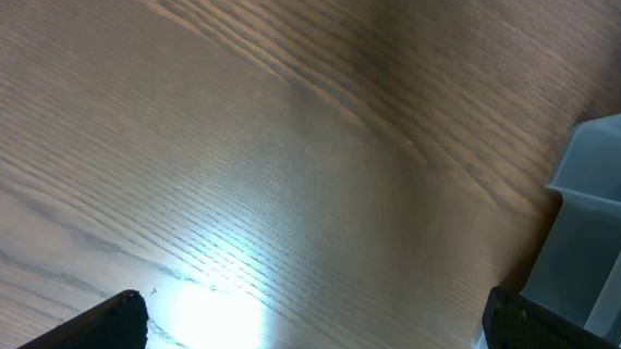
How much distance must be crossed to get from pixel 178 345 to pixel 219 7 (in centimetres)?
29.4

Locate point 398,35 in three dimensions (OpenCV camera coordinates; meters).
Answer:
(0.074, -0.118, 0.302)

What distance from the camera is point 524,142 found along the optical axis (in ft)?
1.038

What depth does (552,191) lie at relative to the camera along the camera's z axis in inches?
12.64

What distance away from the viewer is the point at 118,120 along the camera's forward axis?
29.2 centimetres

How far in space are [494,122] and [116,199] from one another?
334 millimetres

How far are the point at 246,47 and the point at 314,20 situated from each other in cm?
6.1

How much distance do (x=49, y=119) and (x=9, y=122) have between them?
3.2cm

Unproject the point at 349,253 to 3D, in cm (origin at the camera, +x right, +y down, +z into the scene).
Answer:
(3.4, 7.1, 31.3)

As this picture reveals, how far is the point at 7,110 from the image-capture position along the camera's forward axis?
28.5cm

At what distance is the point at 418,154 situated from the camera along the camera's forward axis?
12.23 inches

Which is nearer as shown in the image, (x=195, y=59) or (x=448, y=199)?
(x=195, y=59)

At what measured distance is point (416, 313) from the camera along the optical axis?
321 millimetres

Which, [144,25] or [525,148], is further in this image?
[525,148]

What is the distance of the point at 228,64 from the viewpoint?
295mm

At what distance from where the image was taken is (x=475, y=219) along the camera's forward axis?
0.318 m

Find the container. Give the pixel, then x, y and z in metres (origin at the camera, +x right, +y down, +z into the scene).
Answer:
[610,225], at (0.223, 0.038, 0.262)
